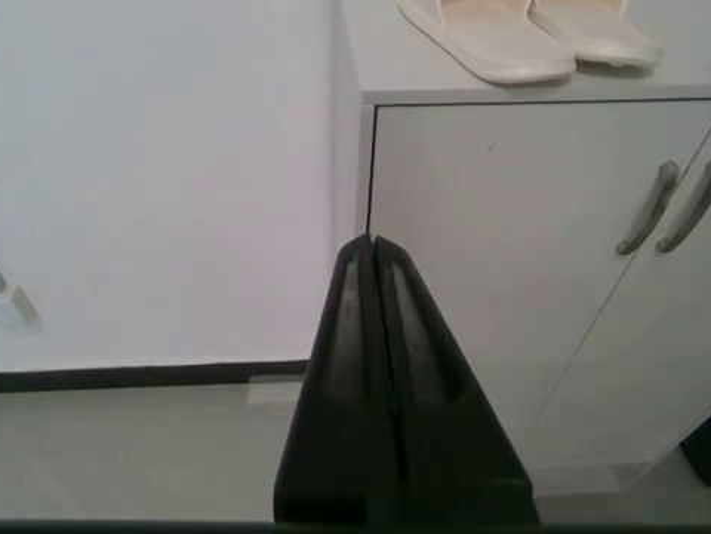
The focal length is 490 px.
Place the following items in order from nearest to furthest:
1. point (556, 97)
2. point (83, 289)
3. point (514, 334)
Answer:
point (556, 97) → point (514, 334) → point (83, 289)

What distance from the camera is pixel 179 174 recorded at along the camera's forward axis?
1.521ft

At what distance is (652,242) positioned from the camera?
12.35 inches

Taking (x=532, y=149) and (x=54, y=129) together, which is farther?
(x=54, y=129)

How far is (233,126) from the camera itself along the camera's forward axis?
0.438 metres

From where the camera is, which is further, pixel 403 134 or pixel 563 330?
pixel 563 330

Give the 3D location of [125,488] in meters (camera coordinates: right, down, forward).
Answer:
(-0.298, 0.285, 0.597)

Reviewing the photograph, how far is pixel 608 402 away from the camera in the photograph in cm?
45.8

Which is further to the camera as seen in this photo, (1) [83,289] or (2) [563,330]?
(1) [83,289]

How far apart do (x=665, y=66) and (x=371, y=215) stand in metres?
0.173

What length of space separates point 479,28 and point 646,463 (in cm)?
54.7

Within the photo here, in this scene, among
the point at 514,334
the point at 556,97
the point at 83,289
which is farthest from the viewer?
the point at 83,289

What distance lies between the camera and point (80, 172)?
1.478 ft

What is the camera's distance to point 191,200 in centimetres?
48.5

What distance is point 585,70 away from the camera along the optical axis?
24.3 centimetres

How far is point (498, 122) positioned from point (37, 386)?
0.710 m

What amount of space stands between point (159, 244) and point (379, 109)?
37.2cm

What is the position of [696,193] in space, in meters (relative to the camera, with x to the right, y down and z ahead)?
(0.198, -0.043, 0.288)

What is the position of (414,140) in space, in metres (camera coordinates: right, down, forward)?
(0.028, -0.062, 0.238)

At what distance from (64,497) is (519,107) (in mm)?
678

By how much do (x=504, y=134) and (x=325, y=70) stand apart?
0.724 feet

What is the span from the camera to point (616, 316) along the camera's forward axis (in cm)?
36.5

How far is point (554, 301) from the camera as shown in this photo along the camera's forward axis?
1.127ft
